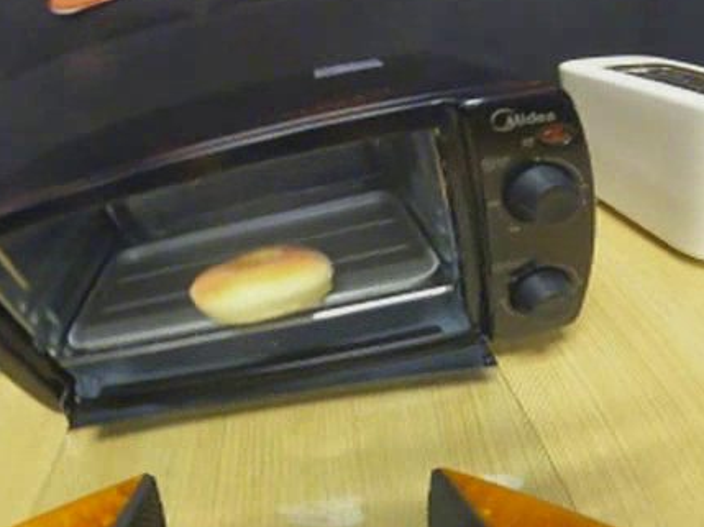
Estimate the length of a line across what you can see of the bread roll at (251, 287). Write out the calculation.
Physical size ≈ 7.8 cm
Endpoints: (194, 305), (330, 264)
Size in pixels = sqrt((330 - 194)^2 + (305 - 264)^2) = 142 px
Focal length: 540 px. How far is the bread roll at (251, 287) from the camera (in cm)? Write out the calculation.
Distance from the camera = focal length * physical size / size in pixels = 540 * 7.8 / 142 = 29.7 cm
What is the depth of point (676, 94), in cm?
26.9
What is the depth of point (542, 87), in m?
0.204
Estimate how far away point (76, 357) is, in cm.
32.9
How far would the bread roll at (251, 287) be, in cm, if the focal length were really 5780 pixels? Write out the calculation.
Distance from the camera = focal length * physical size / size in pixels = 5780 * 7.8 / 142 = 317.5 cm
